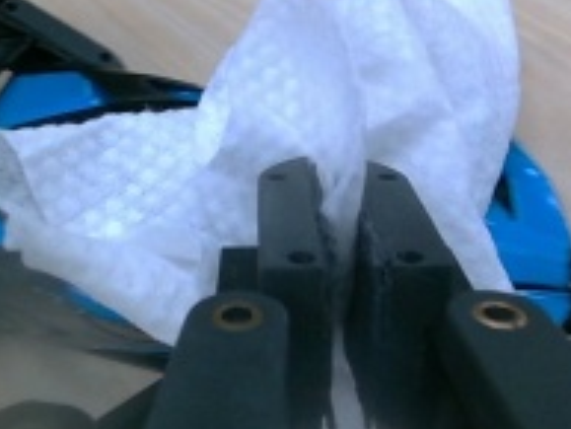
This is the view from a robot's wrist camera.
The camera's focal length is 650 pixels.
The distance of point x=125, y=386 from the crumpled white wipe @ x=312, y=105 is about 3 inches.
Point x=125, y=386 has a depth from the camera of 5 inches.
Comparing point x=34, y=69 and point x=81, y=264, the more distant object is point x=34, y=69.
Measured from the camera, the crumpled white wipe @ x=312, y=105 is 4 inches away.
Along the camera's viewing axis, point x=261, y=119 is 4 inches out.
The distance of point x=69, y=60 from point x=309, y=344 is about 5 inches.
